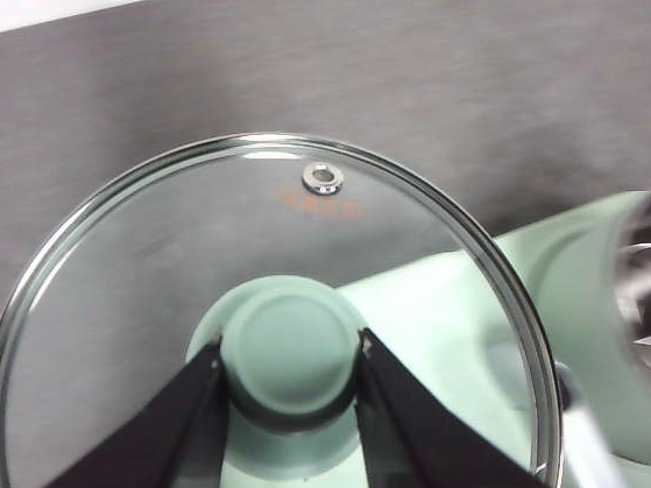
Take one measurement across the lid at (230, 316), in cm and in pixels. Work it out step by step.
True size ≈ 15.7 cm
Edges: (2, 316), (535, 316)
Apparent size = 535 - 2 = 533 px
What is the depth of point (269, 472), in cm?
11.6
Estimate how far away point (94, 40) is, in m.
0.456
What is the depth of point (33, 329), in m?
0.153
